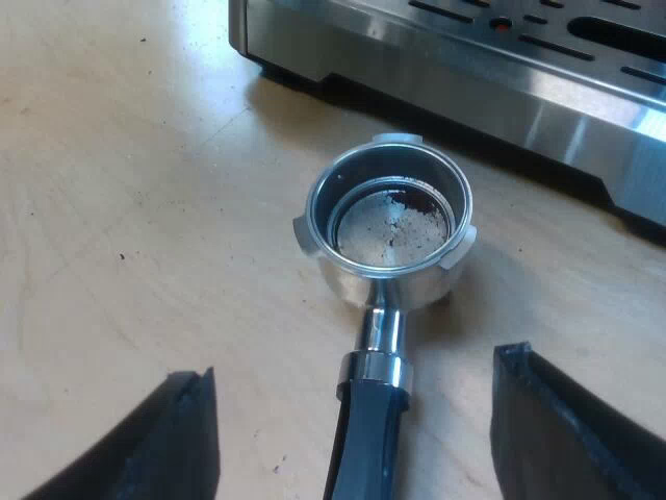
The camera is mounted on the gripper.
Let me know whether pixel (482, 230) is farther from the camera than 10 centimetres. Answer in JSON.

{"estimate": true}

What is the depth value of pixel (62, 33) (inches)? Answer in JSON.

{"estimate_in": 18}

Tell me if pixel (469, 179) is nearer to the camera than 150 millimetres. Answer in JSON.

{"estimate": false}

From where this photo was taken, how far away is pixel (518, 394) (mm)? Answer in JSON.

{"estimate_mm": 107}

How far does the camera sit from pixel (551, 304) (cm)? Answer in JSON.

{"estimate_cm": 27}

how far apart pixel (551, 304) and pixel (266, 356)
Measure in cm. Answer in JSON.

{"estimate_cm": 12}

